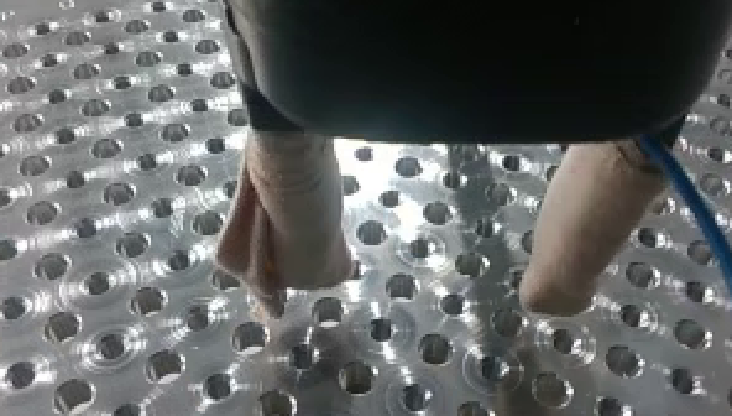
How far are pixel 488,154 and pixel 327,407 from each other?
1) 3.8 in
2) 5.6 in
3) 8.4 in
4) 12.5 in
1
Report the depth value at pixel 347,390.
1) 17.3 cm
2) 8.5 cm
1
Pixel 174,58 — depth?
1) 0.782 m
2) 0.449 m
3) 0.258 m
3
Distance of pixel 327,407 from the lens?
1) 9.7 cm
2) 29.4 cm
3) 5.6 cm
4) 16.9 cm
4
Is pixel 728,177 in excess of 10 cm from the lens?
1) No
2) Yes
2
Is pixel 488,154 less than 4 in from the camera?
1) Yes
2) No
2
